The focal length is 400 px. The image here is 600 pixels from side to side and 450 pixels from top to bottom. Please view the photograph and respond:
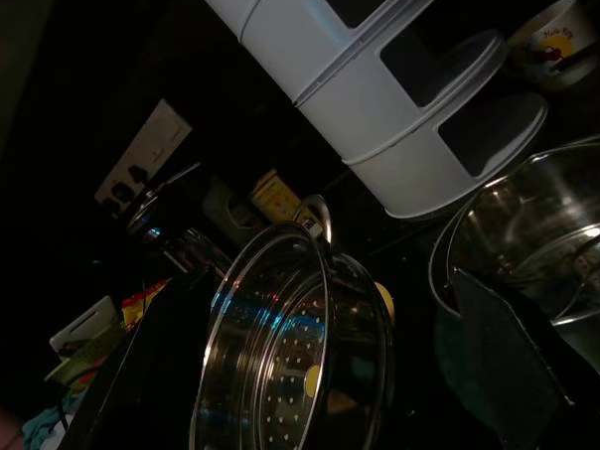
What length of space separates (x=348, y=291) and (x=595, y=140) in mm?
174

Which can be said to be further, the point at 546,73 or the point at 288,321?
the point at 546,73

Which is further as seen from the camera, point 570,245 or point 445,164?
point 445,164

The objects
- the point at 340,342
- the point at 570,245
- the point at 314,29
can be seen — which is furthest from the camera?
the point at 314,29

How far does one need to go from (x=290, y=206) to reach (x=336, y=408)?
1.819ft

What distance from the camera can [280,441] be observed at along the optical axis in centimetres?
26.2

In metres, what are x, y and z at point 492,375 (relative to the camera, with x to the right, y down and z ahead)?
(0.042, 0.032, 0.087)

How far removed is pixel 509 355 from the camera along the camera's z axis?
0.080 metres

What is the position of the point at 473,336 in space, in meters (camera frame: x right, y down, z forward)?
(0.042, 0.027, 0.096)

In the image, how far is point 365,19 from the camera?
391 millimetres

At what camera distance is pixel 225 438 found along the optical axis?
282 millimetres

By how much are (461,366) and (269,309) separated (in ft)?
0.477

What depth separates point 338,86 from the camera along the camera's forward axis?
0.434 metres

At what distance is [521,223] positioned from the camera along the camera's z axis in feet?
0.883

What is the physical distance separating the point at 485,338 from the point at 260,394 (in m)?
0.240

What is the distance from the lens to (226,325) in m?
0.319

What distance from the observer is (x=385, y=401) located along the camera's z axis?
18.7 centimetres

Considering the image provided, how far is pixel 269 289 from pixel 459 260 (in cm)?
14.4

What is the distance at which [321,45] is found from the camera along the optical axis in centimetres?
40.8

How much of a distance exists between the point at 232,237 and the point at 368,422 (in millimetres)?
505

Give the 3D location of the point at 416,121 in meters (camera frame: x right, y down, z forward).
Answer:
(0.121, -0.107, 0.414)

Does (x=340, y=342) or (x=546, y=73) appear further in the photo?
(x=546, y=73)

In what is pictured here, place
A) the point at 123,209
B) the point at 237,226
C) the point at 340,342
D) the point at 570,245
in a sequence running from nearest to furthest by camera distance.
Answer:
the point at 340,342
the point at 570,245
the point at 237,226
the point at 123,209
